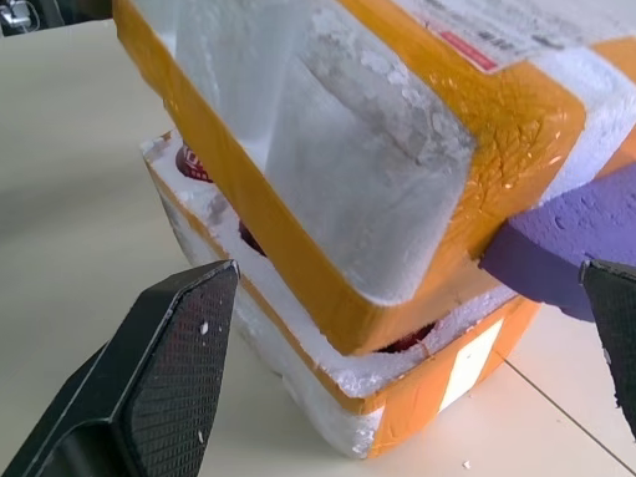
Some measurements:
further back: point (383, 471) or point (381, 374) = point (383, 471)
point (438, 409) camera depth = 29.8 cm
sensor-to-point (351, 374) distance = 22.2 cm
farther from camera (point (508, 315) vs point (214, 375)) = point (508, 315)
viewer distance to point (294, 360) = 26.3 cm
point (508, 315) to point (383, 471) straight line = 11.6 cm
